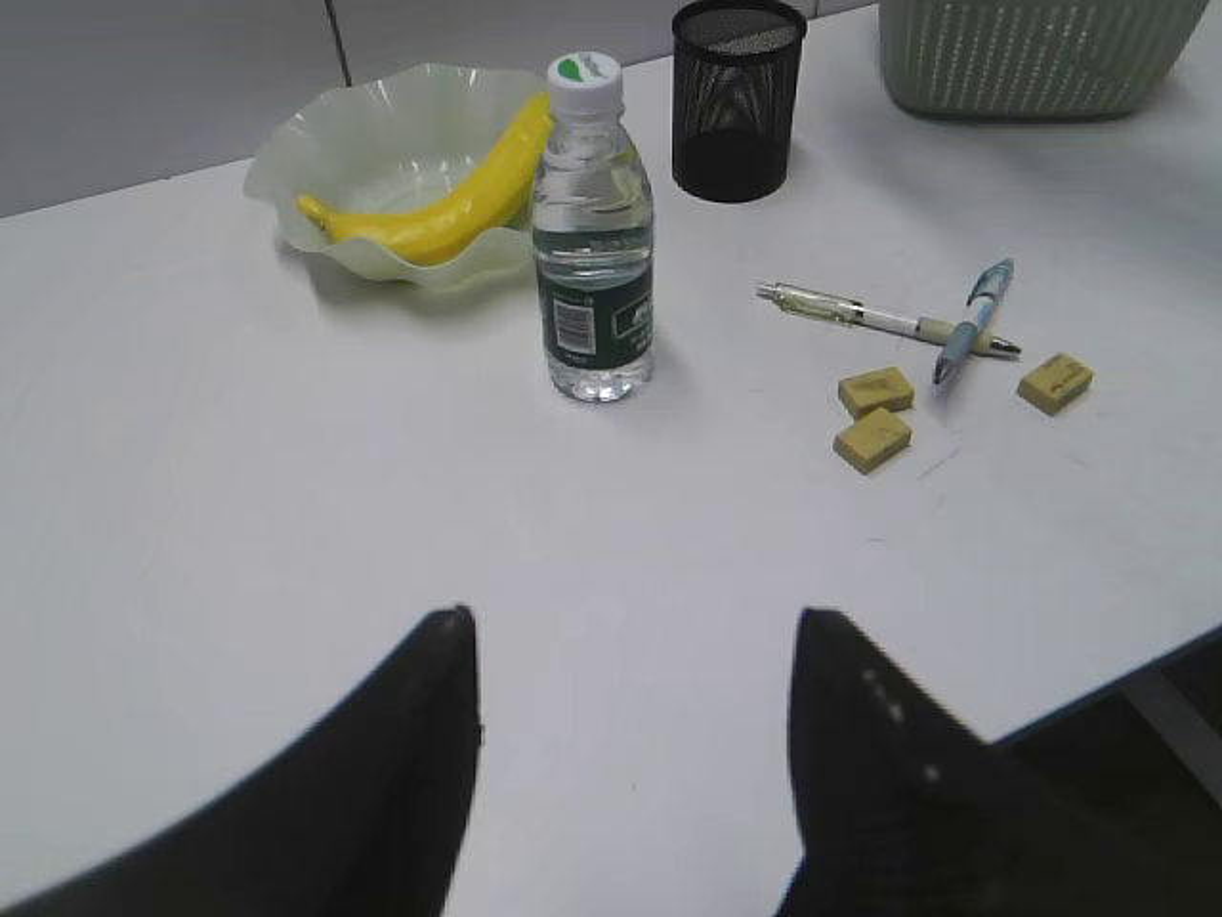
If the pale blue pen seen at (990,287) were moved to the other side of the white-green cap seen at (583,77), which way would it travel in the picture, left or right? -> Left
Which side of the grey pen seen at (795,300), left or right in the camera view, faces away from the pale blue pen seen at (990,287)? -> Left
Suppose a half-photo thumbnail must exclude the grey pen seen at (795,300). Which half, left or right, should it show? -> Left
